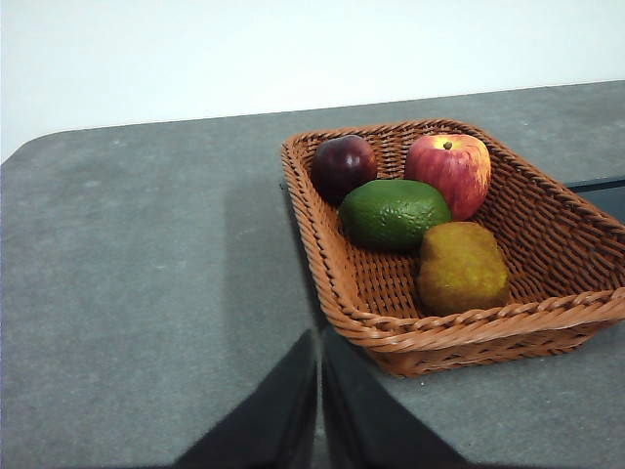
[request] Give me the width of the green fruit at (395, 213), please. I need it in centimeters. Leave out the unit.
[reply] 5.6
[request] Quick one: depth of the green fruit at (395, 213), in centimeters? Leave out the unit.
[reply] 31.7
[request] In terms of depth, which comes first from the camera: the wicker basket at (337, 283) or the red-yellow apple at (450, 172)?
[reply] wicker basket
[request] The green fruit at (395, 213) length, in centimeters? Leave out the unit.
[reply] 8.5
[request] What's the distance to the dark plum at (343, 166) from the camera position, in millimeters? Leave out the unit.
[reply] 383
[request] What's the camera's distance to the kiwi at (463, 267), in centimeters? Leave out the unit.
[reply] 26.0
